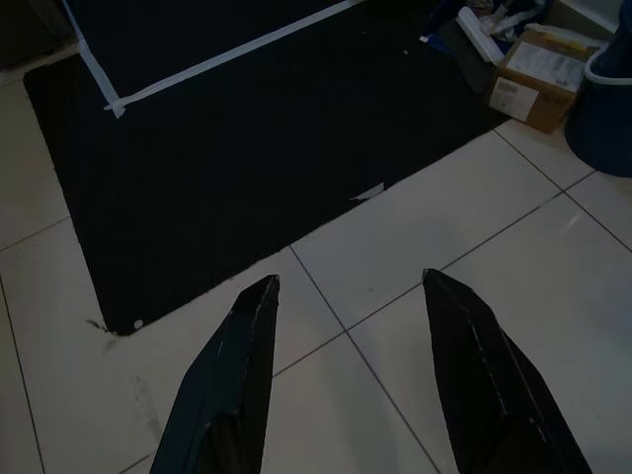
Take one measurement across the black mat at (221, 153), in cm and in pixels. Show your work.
Physical size ≈ 100.9 cm
Edge pixels: (67, 206), (459, 72)
Apparent size = √((459 - 67)² + (206 - 72)²) = 414 px
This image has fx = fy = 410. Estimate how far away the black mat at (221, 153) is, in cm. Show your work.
Depth = focal length · physical size / apparent size = 410 · 100.9 / 414 = 99.9 cm
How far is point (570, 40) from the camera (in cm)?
90.2
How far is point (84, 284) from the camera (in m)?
0.837
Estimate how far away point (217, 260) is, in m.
0.840
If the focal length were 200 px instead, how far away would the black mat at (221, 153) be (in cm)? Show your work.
Depth = focal length · physical size / apparent size = 200 · 100.9 / 414 = 48.7 cm
